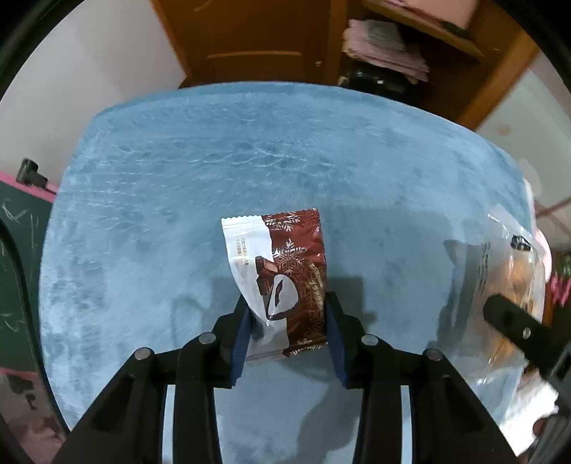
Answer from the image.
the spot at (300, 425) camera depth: 11.1 centimetres
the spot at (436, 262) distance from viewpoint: 13.6 centimetres
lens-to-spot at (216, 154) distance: 16.6 centimetres
